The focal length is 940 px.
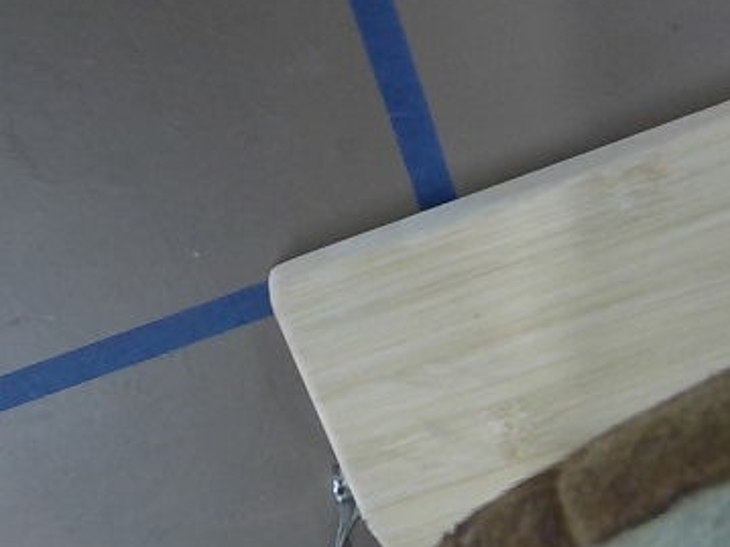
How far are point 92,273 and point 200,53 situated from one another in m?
0.06

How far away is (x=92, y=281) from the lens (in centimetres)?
24.7

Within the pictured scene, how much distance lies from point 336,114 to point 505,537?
126mm

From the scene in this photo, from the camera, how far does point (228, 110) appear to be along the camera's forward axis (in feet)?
0.77

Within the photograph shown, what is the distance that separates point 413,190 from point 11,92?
0.10 meters

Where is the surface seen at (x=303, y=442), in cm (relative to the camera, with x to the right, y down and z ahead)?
(-1.8, 4.9, 27.1)

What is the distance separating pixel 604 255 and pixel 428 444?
2.73 inches

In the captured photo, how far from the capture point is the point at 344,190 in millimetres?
244

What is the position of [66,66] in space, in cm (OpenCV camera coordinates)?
(-7.1, -4.9, 22.7)

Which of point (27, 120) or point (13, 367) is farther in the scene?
point (13, 367)

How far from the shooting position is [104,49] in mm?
227

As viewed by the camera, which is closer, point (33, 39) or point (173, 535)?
point (33, 39)

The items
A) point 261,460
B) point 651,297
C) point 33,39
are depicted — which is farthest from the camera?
point 261,460

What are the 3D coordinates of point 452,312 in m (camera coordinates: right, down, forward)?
(0.023, 0.010, 0.243)

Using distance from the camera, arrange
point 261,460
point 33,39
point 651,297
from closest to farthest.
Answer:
point 33,39
point 651,297
point 261,460

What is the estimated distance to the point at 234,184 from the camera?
24.1cm

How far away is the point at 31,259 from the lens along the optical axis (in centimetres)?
24.4

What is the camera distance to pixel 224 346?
25.7 cm

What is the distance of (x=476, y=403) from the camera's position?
0.25 metres

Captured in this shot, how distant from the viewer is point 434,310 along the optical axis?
9.53 inches

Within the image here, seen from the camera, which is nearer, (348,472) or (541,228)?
(541,228)

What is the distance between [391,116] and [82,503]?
0.14 metres

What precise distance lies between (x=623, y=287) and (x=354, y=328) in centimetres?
7.0
